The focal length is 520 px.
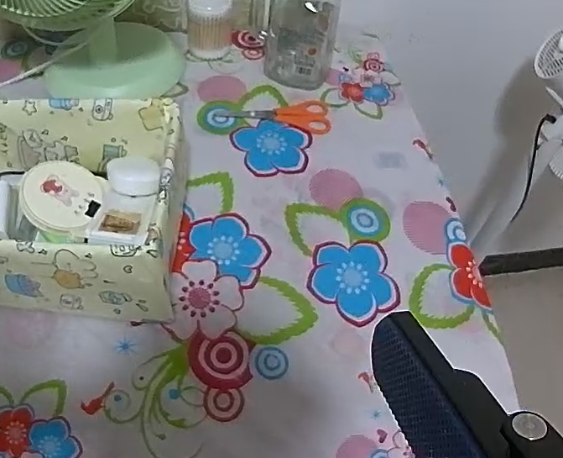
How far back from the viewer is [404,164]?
539 millimetres

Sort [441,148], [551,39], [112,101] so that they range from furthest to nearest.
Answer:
[441,148] → [551,39] → [112,101]

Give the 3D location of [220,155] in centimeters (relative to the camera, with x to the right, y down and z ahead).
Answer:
(-6.1, -7.4, 51.5)

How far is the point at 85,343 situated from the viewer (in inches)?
14.67

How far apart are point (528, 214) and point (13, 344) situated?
1.204 metres

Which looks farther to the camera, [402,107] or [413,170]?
[402,107]

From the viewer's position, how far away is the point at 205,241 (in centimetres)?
44.8

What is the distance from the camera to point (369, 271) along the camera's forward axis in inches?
17.66

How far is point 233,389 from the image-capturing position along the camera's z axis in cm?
36.9

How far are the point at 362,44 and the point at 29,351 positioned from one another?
1.858ft

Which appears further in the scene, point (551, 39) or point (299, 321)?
point (551, 39)

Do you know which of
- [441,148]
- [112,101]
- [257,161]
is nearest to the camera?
[112,101]

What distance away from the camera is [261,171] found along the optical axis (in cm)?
50.8

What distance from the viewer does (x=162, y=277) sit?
34.3 centimetres

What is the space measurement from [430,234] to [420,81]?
1.349ft

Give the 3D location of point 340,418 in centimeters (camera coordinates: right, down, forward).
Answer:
(4.7, 13.9, 36.4)

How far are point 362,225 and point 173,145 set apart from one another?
7.70 inches

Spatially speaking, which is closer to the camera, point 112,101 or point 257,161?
point 112,101

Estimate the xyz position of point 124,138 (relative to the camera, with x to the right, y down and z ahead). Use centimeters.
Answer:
(-13.5, -7.8, 42.6)

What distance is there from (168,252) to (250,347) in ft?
0.319

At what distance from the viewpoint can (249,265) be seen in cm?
43.9

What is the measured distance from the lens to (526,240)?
4.280 feet

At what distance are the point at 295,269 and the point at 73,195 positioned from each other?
199 mm
